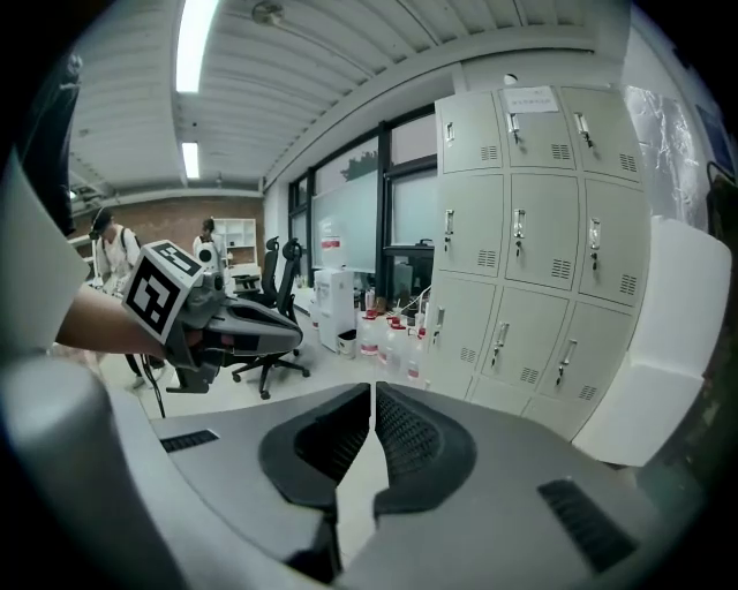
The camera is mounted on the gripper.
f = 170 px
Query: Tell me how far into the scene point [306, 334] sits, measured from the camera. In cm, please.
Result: 220.1
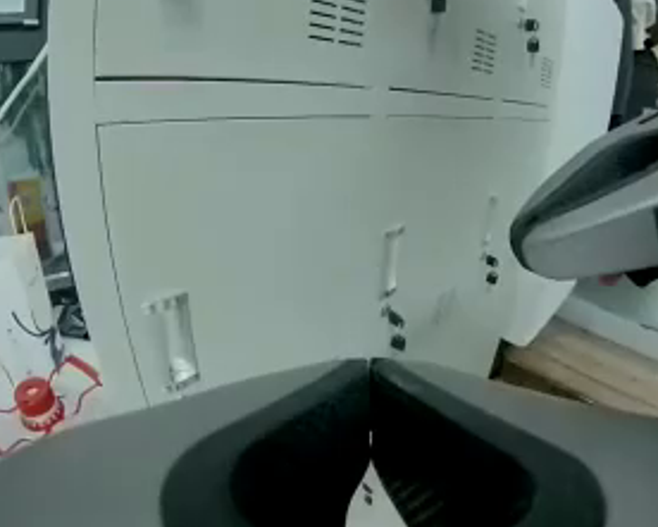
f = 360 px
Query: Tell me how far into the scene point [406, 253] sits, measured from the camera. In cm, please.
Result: 51.8
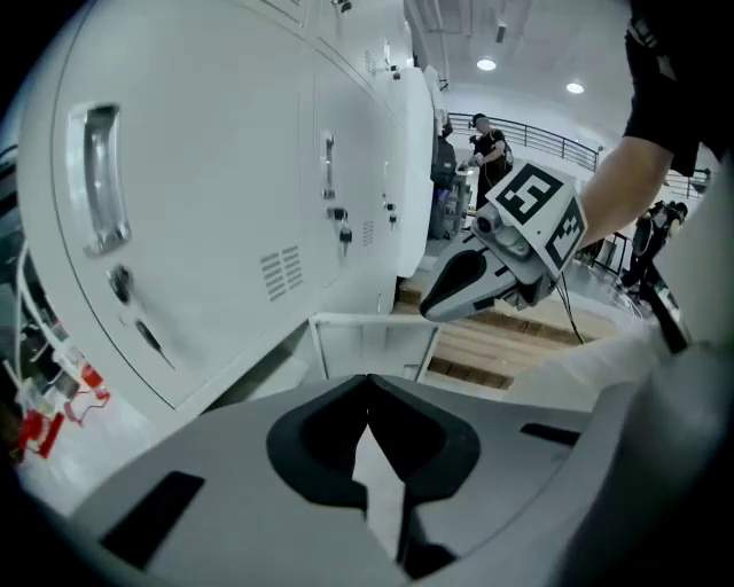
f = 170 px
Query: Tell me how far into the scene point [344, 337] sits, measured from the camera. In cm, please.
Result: 35.2
